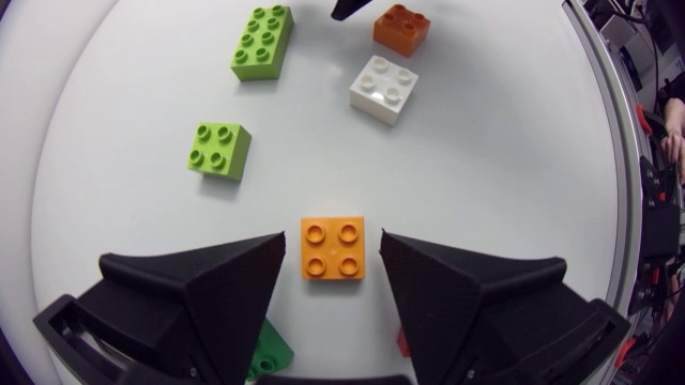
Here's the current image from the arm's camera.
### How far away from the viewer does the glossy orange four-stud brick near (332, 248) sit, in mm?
114 mm

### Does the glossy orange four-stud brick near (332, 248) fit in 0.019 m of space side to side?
No

